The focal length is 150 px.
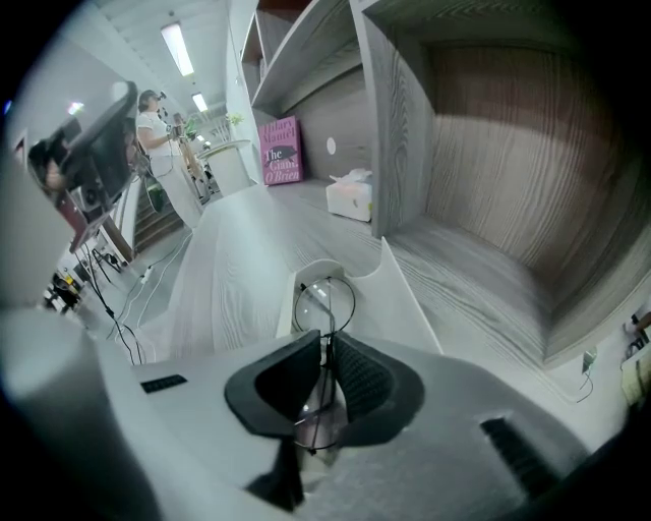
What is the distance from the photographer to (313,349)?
0.09 meters

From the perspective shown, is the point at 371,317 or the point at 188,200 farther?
the point at 188,200

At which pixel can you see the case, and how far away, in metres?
(404, 300), 0.134 metres

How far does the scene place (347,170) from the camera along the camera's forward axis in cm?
39.1

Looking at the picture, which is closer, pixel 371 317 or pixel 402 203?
pixel 371 317

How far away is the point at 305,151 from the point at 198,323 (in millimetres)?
616

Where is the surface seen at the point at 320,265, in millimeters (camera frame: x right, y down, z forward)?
(-6, 9, 150)

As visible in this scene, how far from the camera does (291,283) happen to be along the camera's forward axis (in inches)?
5.98

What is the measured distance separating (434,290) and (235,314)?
0.21 metres

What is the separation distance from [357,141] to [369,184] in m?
0.17

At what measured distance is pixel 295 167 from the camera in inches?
20.25

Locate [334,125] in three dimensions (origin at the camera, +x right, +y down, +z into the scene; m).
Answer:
(0.018, -0.352, 0.338)

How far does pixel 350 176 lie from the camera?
10.95 inches

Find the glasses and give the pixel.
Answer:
[328, 302]

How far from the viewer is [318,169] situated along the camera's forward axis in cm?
50.8

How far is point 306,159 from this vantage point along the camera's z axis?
0.54 m

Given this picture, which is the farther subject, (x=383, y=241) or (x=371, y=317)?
(x=383, y=241)

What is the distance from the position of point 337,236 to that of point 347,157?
27.1cm

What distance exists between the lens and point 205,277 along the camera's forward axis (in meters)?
0.20
